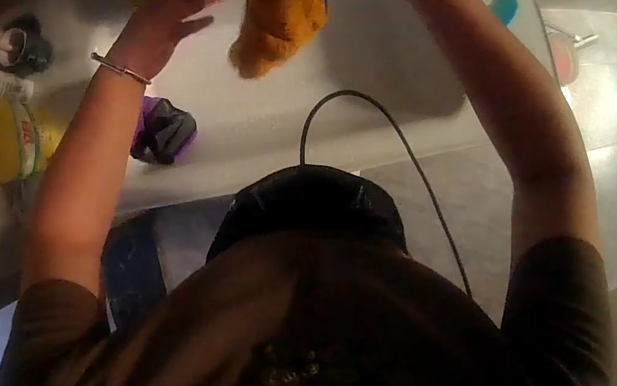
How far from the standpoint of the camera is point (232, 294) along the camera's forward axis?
273 millimetres

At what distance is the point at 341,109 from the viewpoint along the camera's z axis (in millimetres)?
708

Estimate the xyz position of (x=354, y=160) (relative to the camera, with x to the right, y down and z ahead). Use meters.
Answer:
(0.081, -0.055, 0.652)

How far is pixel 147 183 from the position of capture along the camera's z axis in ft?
2.108

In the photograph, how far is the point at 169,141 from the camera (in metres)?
0.653

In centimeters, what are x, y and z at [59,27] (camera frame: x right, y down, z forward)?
(-48.7, -34.7, 59.1)

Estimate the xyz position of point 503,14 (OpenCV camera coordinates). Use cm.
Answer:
(40.7, -33.4, 61.3)

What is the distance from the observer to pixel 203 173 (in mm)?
658

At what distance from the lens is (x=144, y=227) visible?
138.5 centimetres

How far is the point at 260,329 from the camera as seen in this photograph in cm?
25.1

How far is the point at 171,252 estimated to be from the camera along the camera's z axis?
1.401 metres

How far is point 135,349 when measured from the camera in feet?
0.709
